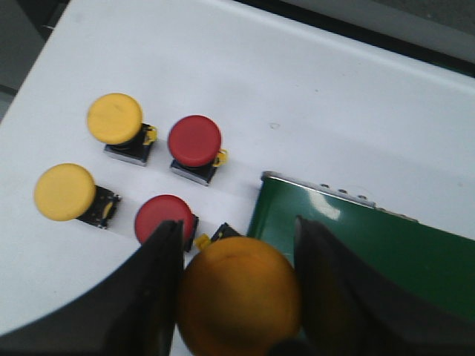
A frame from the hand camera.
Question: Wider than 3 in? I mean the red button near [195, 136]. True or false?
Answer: False

